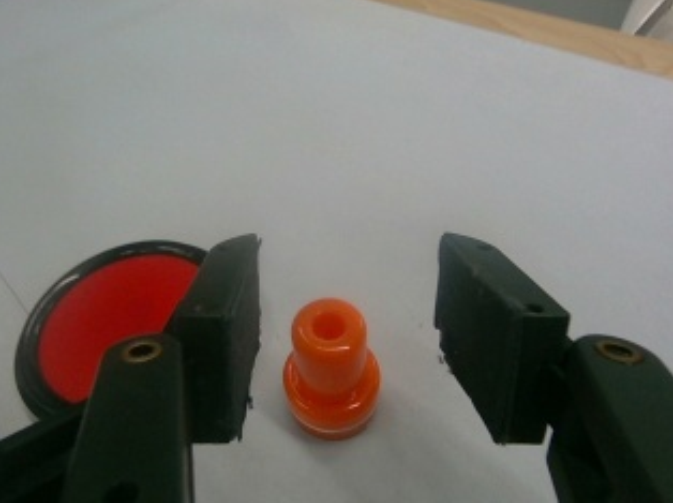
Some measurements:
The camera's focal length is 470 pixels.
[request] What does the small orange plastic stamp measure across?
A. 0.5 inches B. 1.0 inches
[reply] B.
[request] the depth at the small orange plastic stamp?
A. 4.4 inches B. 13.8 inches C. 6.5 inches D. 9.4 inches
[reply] A.
